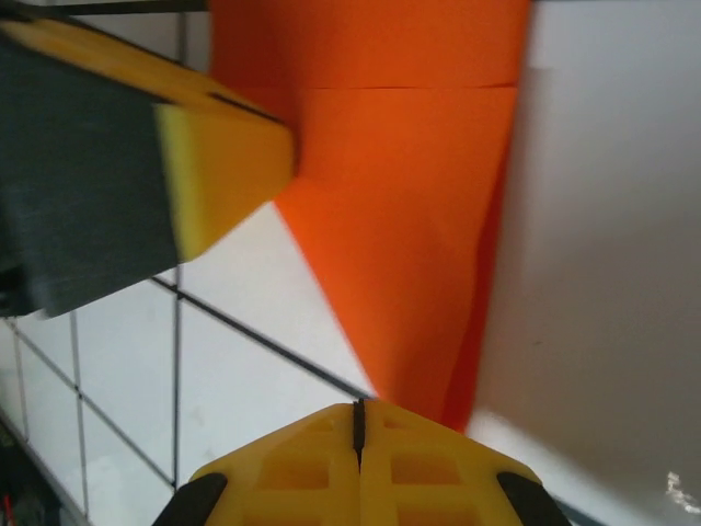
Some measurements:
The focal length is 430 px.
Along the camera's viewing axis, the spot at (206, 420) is 17.3 centimetres out.
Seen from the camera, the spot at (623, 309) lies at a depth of 8.0 centimetres.
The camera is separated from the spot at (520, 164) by 8.6 centimetres.
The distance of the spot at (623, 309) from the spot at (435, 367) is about 4.2 centimetres.
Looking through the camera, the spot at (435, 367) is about 10.4 centimetres away.
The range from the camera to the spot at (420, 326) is 10.5 centimetres.
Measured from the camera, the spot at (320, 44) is 10.8 centimetres away.
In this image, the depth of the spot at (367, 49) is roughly 10.1 centimetres.
